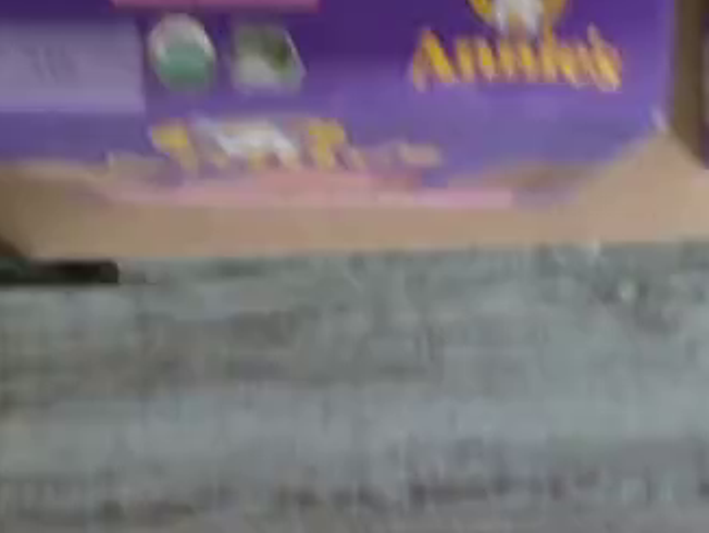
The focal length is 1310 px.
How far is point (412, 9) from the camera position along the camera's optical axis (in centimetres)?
19.5

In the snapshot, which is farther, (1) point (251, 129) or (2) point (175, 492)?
(2) point (175, 492)

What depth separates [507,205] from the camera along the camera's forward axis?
0.376 meters

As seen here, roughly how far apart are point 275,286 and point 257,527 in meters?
0.086

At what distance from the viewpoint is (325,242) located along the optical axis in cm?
40.3

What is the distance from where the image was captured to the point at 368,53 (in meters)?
0.195

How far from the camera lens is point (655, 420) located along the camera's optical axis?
1.495 ft

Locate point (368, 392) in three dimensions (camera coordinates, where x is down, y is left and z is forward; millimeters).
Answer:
(45, -5, 466)

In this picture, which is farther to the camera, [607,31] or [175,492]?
[175,492]

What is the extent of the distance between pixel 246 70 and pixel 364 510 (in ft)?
0.955

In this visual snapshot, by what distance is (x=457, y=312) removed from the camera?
46.6 centimetres

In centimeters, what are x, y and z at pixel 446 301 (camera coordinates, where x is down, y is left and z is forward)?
(1.2, -3.3, 46.6)

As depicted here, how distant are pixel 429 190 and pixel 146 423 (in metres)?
0.196

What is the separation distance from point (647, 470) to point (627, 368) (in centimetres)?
3.6

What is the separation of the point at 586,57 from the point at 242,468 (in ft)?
0.996

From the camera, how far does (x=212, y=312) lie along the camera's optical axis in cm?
47.4

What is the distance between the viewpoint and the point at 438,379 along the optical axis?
1.523 ft

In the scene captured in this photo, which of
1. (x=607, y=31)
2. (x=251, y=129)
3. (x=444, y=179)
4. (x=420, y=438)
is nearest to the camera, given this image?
(x=607, y=31)

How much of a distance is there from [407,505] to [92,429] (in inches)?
4.60

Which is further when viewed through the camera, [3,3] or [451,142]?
[451,142]

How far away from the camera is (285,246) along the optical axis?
15.91 inches

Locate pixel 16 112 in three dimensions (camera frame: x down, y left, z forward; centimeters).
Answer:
(-2.4, 5.2, 20.4)

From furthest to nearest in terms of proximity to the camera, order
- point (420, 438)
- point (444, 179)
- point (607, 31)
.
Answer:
point (420, 438)
point (444, 179)
point (607, 31)
